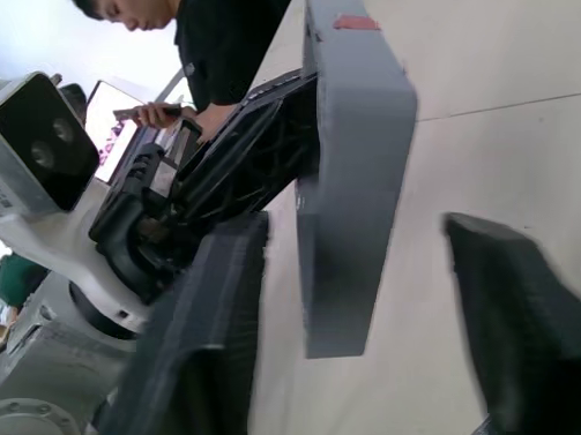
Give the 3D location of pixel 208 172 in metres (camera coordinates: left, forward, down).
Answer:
(0.027, 0.152, -0.015)

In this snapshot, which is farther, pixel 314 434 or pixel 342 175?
pixel 314 434

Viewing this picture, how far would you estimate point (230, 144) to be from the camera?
0.484 feet

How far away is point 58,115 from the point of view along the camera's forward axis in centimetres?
16.1

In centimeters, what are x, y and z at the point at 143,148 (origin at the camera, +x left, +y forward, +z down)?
(6.2, 19.2, -2.9)

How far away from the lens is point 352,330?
0.372 feet

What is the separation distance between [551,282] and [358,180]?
37mm

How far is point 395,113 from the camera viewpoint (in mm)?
80

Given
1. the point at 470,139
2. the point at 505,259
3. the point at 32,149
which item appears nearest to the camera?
the point at 505,259

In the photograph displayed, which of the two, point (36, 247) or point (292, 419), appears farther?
point (292, 419)

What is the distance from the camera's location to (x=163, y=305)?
69mm

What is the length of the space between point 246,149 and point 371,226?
0.062 metres

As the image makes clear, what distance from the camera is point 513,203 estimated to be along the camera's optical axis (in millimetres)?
228

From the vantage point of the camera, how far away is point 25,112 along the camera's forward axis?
0.147 m

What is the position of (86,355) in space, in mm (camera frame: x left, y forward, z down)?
(86, 193, 58)

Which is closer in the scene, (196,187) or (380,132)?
(380,132)

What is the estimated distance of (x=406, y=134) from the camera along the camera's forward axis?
0.266 feet

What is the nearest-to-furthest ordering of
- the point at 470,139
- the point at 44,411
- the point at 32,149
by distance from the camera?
the point at 32,149 < the point at 44,411 < the point at 470,139

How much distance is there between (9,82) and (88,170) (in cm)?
3.9

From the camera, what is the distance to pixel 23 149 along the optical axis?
14.4 centimetres

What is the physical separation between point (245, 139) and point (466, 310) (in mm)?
85

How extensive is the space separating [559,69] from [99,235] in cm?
24.1

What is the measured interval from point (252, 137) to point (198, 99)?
0.929 metres
